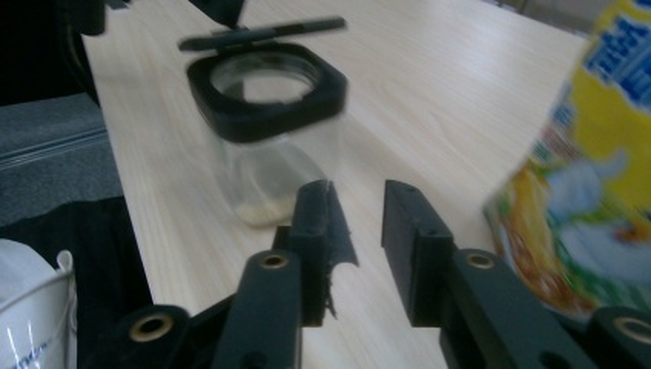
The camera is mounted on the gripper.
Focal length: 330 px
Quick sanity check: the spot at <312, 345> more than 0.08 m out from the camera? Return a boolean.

true

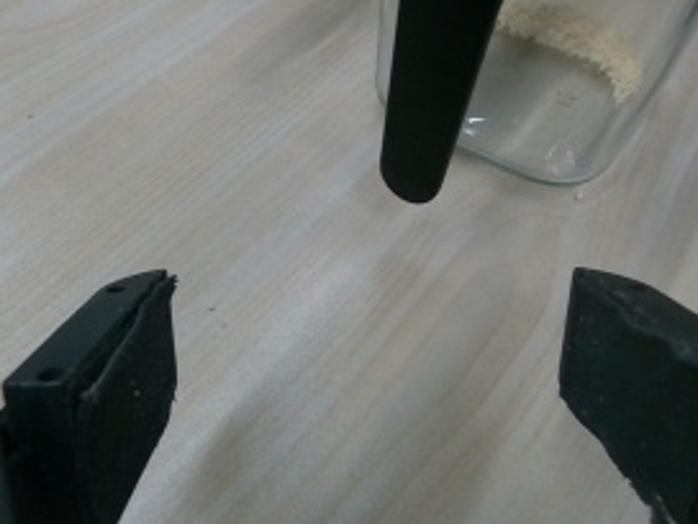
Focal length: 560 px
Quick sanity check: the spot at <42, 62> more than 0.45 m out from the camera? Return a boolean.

false

